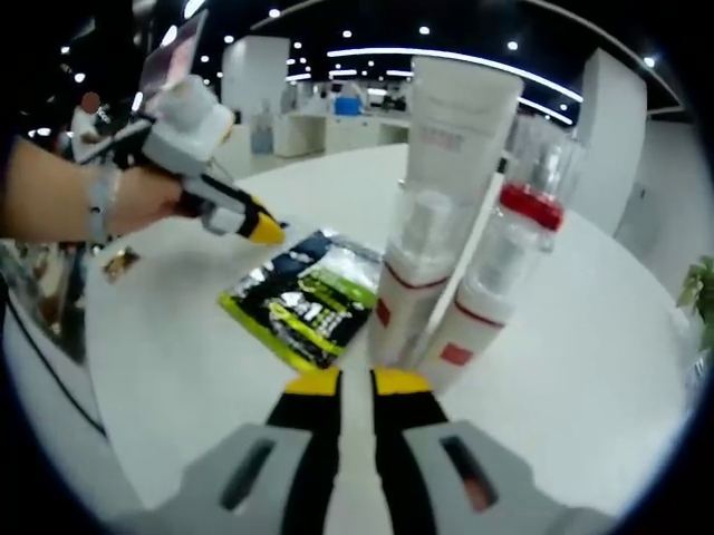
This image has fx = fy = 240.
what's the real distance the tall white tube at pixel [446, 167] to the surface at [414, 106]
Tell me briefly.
Straight line: 4.0 cm.
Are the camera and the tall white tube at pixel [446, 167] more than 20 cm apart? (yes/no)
no
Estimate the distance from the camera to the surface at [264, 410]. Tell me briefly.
Estimated at 12.1 cm.
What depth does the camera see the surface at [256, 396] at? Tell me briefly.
It's roughly 12.8 cm from the lens.
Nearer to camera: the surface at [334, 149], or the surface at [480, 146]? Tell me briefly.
The surface at [480, 146] is nearer the lens.
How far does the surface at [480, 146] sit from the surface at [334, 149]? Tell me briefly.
My estimate is 289.2 cm.
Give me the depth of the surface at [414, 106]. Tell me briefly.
Maybe 10.4 cm.
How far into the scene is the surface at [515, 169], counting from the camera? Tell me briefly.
It's 9.0 cm away.
